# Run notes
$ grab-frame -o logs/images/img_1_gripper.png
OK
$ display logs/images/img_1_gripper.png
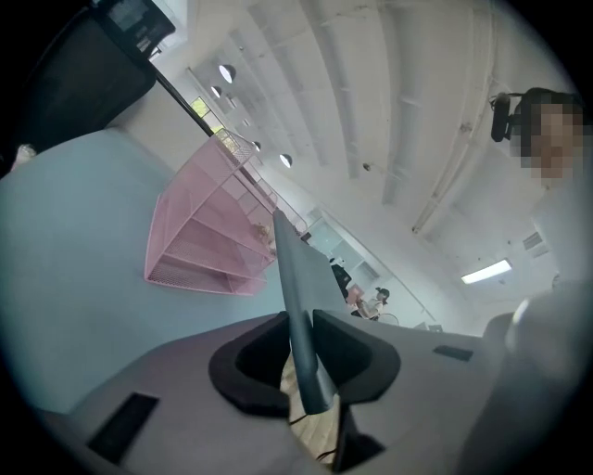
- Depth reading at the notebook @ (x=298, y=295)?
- About 0.11 metres.
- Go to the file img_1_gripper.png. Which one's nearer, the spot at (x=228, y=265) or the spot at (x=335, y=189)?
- The spot at (x=228, y=265).
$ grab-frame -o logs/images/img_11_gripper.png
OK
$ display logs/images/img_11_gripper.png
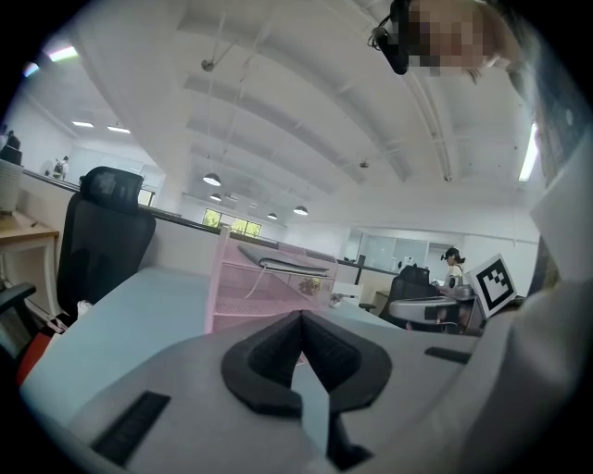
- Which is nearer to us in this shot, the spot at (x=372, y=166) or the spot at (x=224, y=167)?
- The spot at (x=372, y=166).
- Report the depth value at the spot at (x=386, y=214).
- About 3.47 metres.
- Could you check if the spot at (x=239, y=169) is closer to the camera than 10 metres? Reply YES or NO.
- YES.
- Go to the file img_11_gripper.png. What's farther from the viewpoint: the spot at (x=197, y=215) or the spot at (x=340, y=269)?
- The spot at (x=197, y=215).
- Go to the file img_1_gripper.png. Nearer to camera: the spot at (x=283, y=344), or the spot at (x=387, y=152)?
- The spot at (x=283, y=344).
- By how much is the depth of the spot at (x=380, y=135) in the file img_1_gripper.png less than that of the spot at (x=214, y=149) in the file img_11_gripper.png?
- 1.24 metres.
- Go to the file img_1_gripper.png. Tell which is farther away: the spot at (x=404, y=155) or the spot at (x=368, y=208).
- The spot at (x=368, y=208).
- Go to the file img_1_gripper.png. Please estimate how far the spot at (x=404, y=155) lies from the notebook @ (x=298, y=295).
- About 3.48 metres.
